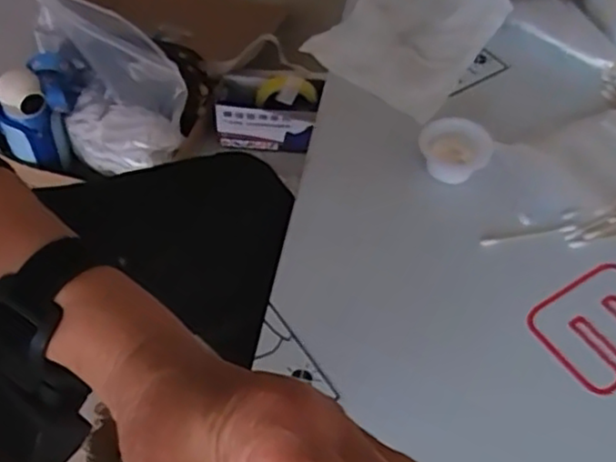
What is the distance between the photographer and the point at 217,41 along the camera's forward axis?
1428mm

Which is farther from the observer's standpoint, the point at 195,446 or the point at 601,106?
the point at 601,106

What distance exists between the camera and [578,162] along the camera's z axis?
53.8 centimetres

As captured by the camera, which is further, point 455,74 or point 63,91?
point 63,91

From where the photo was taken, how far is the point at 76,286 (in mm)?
273

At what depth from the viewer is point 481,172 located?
53.4 cm

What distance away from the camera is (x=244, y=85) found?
1107 mm

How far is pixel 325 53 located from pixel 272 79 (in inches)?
19.79

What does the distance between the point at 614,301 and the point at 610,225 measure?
0.06m

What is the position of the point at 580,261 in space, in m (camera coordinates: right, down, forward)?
(0.196, 0.022, 0.502)

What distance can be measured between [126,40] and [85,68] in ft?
0.57

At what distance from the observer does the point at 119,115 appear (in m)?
1.01

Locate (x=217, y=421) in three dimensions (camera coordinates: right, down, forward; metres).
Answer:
(-0.029, 0.061, 0.216)

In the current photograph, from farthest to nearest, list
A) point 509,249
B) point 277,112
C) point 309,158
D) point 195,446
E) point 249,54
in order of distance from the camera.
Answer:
1. point 249,54
2. point 277,112
3. point 309,158
4. point 509,249
5. point 195,446

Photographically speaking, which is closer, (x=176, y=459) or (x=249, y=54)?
(x=176, y=459)

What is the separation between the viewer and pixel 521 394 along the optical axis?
0.44 metres

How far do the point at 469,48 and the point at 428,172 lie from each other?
0.13 m

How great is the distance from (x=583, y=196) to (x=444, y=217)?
0.10 metres

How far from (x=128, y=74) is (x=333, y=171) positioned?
0.46 metres

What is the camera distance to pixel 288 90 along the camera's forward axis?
1.09m

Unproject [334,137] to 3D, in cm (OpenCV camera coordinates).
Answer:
(2.2, -8.0, 58.0)

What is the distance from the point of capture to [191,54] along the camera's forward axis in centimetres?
106.4

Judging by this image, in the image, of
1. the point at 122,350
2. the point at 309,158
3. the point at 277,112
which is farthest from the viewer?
the point at 277,112
